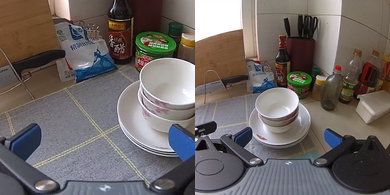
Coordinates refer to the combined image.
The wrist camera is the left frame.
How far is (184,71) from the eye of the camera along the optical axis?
32.3cm

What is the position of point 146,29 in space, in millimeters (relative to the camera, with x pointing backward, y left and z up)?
(-526, -135, 186)

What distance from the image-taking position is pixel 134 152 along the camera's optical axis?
0.327 meters

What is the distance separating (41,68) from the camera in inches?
21.50

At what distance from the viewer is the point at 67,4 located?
49.0cm

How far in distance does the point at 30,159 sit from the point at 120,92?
0.240m

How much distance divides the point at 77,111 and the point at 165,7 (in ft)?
1.288

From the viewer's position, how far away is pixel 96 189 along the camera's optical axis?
0.057 metres

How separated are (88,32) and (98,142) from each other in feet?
0.929

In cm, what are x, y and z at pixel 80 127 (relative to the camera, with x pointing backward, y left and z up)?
(-37.5, 3.3, -5.7)

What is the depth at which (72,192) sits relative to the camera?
5.6 centimetres

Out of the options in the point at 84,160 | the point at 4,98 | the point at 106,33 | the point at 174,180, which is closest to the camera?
the point at 174,180

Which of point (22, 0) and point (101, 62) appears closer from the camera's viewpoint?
point (22, 0)

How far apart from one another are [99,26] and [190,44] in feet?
0.887

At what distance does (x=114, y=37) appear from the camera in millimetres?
498

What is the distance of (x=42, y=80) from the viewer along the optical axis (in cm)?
50.0

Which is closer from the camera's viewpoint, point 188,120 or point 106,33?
point 188,120
